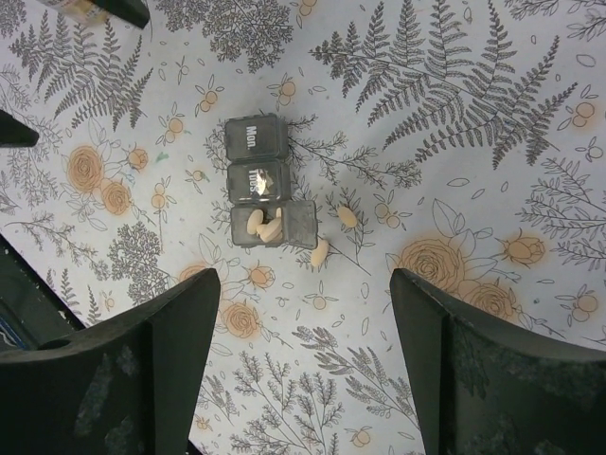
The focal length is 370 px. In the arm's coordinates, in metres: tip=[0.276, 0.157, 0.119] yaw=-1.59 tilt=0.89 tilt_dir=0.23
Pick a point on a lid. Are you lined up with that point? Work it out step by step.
Lid: pixel (299, 222)
Where the gripper would land, going straight down: (351, 257)
Error right in the picture ≈ -0.029 m
Error up in the picture ≈ 0.024 m
Picture right, in the arm's axes = (cos(yaw), sin(yaw)) = (cos(-1.59), sin(-1.59)) = (-0.019, -1.000)
Picture up, in the arm's axes = (-sin(yaw), cos(yaw)) = (1.000, -0.019)
Move = error right × picture right + error up × picture up = -0.029 × (-0.019, -1.000) + 0.024 × (1.000, -0.019) = (0.025, 0.029) m
Goal = tip + move = (0.276, 0.157) + (0.025, 0.029) = (0.301, 0.186) m
Length of the move = √(0.025² + 0.029²) = 0.038 m
Lined up (within 0.02 m)? 0.038 ≥ 0.02, so no
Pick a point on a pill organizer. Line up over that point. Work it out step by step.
Pill organizer: pixel (258, 137)
Where the gripper would land, going straight down: (351, 257)
Error right in the picture ≈ -0.056 m
Error up in the picture ≈ 0.079 m
Picture right, in the arm's axes = (cos(yaw), sin(yaw)) = (cos(-1.59), sin(-1.59)) = (-0.019, -1.000)
Picture up, in the arm's axes = (-sin(yaw), cos(yaw)) = (1.000, -0.019)
Move = error right × picture right + error up × picture up = -0.056 × (-0.019, -1.000) + 0.079 × (1.000, -0.019) = (0.080, 0.054) m
Goal = tip + move = (0.276, 0.157) + (0.080, 0.054) = (0.356, 0.211) m
Length of the move = √(0.080² + 0.054²) = 0.097 m
Lined up before moving (within 0.02 m)? 0.097 ≥ 0.02, so no
